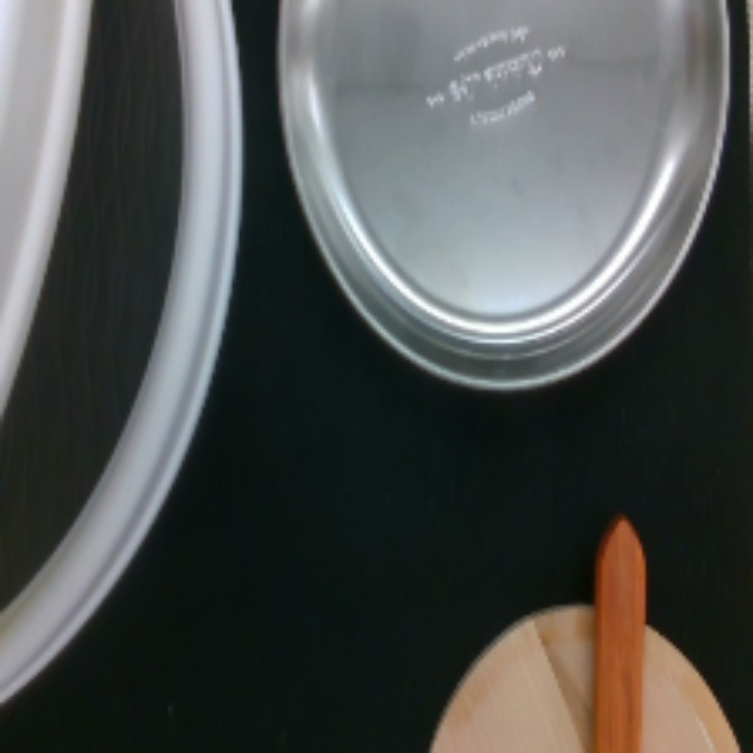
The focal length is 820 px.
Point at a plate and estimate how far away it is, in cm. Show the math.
Pixel: (505, 169)
Opposite edges: (300, 194), (707, 194)
Apparent size = 707 - 300 = 407 px
Physical size ≈ 15.6 cm
Depth = focal length · physical size / apparent size = 820 · 15.6 / 407 = 31.4 cm
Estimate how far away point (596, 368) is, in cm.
32.0
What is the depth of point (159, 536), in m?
0.317
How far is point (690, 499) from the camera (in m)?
0.318
